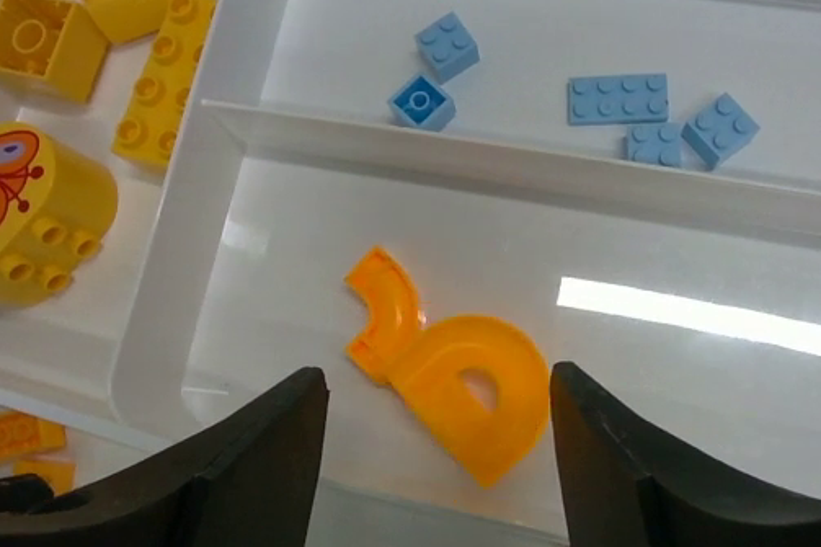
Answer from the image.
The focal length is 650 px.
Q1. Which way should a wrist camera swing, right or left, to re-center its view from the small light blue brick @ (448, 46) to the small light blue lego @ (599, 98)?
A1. right

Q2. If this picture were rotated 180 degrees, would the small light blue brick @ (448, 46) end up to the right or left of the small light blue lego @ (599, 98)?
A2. right

